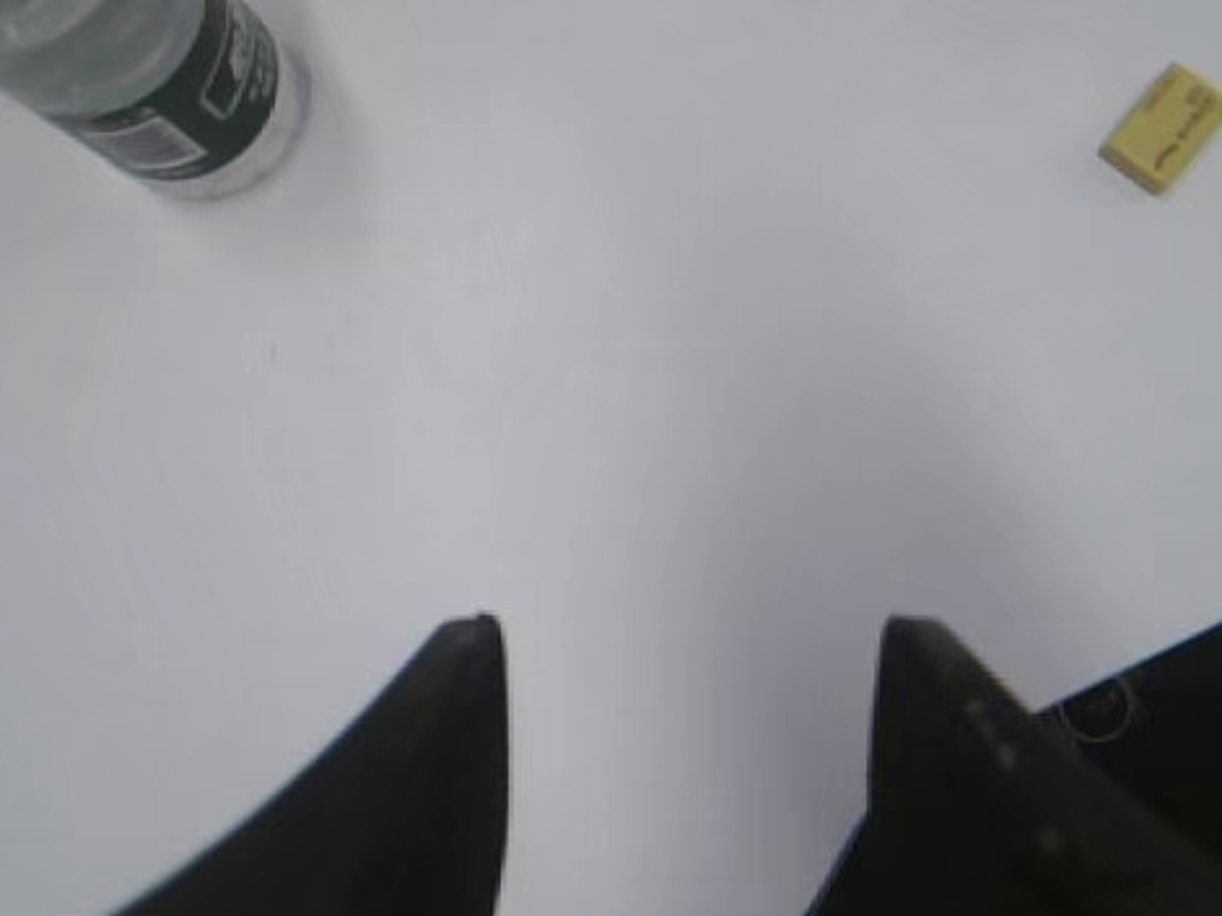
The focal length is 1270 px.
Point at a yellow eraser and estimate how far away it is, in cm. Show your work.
Position in the image: (1179, 115)
Opposite edges: (1129, 175), (1203, 82)
Span in pixels = sqrt((1203 - 1129)^2 + (175 - 82)^2) = 119 px
Real span: about 3.3 cm
Depth = focal length * real span / span in pixels = 1270 * 3.3 / 119 = 35.2 cm
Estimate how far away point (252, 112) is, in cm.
35.5
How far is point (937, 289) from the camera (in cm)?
37.3
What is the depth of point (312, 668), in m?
0.36
